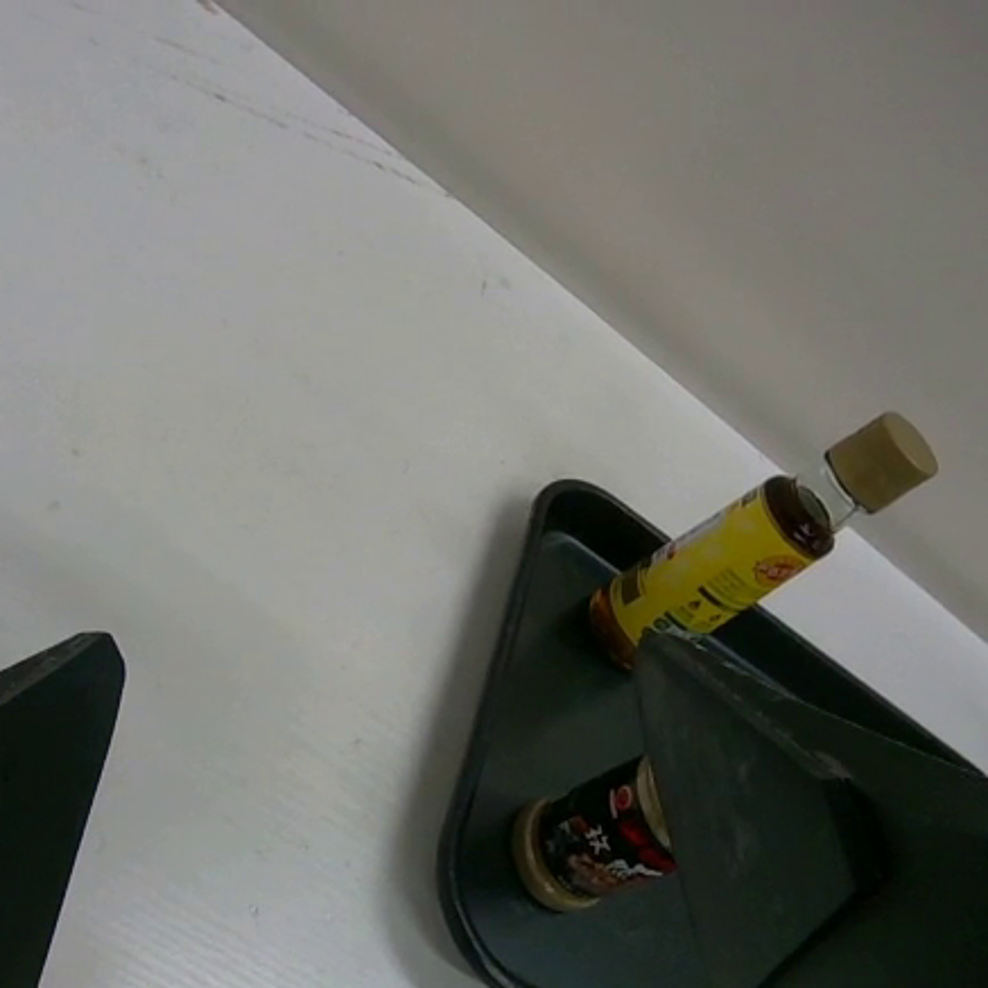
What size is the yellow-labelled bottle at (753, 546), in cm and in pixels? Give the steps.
True span: about 15.1 cm
Endpoints: (600, 644), (923, 439)
Apparent span = sqrt((923 - 600)^2 + (644 - 439)^2) = 383 px
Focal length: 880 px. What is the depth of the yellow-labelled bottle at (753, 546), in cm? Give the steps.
Depth = focal length * true span / apparent span = 880 * 15.1 / 383 = 34.7 cm
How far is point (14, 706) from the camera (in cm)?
11.2
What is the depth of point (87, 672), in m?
0.136
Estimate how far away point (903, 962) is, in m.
0.069
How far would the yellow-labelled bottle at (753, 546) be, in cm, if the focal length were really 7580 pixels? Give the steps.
Depth = focal length * true span / apparent span = 7580 * 15.1 / 383 = 298.8 cm
